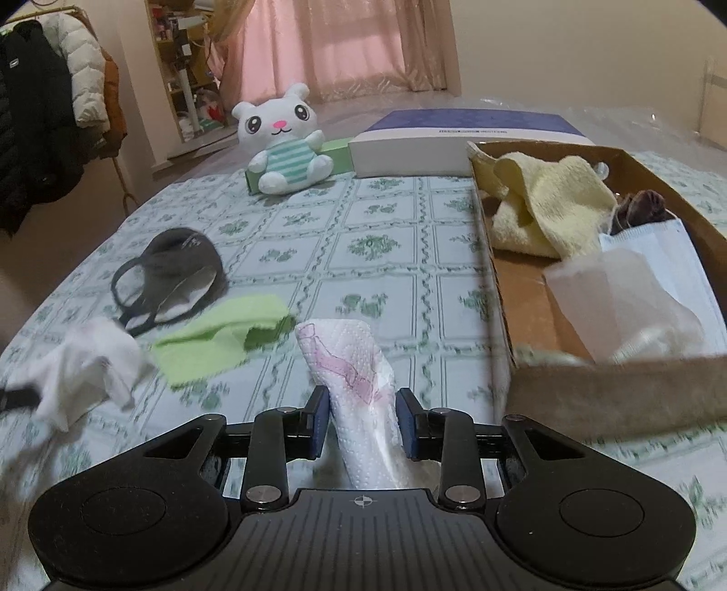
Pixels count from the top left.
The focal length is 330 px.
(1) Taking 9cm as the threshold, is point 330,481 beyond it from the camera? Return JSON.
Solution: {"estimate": true}
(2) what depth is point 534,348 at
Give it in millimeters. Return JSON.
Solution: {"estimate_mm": 201}
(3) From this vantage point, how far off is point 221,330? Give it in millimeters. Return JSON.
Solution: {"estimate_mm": 247}
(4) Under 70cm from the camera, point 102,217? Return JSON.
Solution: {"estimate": false}
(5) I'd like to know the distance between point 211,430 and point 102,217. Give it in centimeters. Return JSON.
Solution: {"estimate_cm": 160.9}
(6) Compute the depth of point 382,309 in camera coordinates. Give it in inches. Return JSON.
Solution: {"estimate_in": 10.0}
